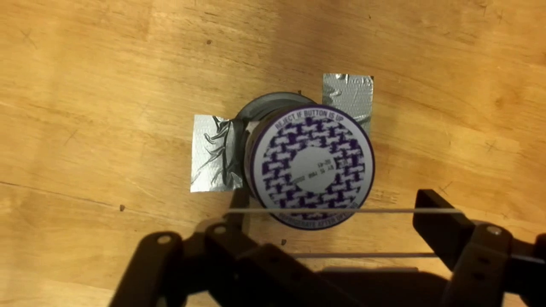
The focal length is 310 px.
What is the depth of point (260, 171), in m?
0.150
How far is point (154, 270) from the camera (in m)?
0.093
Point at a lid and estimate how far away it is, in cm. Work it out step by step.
Location: (312, 160)
Endpoints: (251, 156), (373, 156)
Span in pixels = 373 − 251 = 122 px
Real span ≈ 6.1 cm
Distance = focal length × real span / span in pixels = 310 × 6.1 / 122 = 15.5 cm
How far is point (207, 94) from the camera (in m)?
0.281
